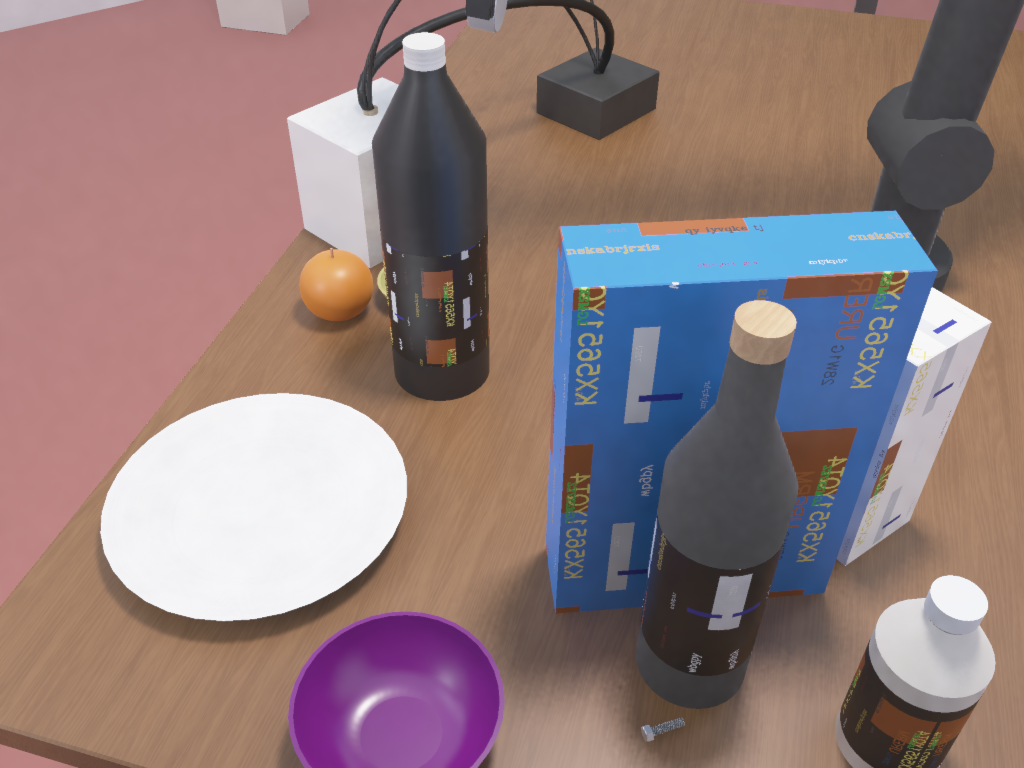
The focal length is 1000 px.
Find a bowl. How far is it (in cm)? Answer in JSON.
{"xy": [397, 696], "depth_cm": 67.0}
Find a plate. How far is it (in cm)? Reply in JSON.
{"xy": [253, 507], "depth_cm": 79.3}
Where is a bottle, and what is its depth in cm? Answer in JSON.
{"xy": [434, 228], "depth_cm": 77.0}
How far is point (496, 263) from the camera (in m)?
1.05
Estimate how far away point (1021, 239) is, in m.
1.09
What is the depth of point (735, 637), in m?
0.62
